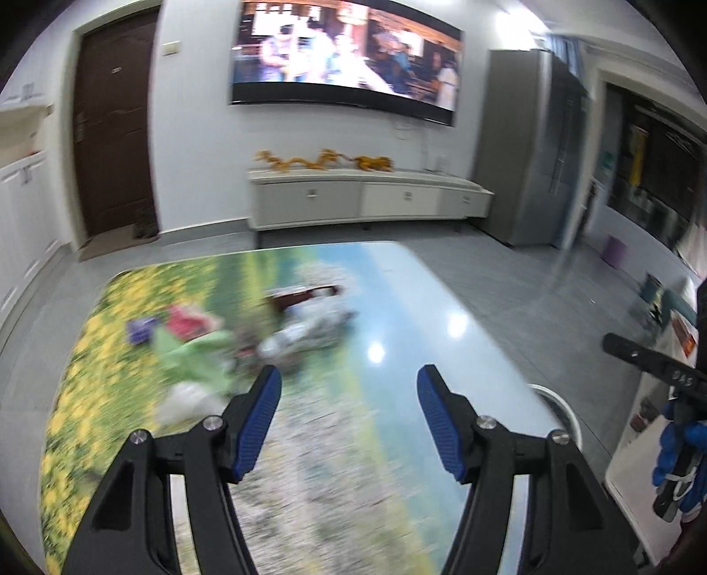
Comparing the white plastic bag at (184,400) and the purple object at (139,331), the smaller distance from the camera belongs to the white plastic bag.
